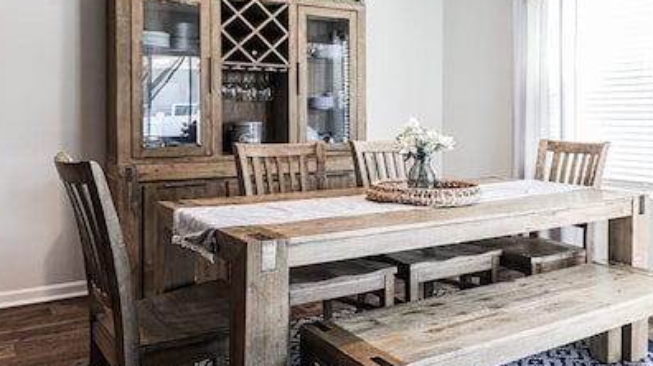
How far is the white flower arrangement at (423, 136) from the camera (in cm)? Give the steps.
Edge pixels: (403, 125), (452, 149)
Real size ≈ 22.7 cm
Apparent size = sqrt((452 - 403)^2 + (149 - 125)^2) = 55 px
Focal length ≈ 610 px
Depth = focal length * real size / apparent size = 610 * 22.7 / 55 = 251.8 cm
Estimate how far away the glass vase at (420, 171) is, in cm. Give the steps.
Edge pixels: (422, 153), (422, 188)
Real size ≈ 14.8 cm
Apparent size = 188 - 153 = 35 px
Depth = focal length * real size / apparent size = 610 * 14.8 / 35 = 257.9 cm
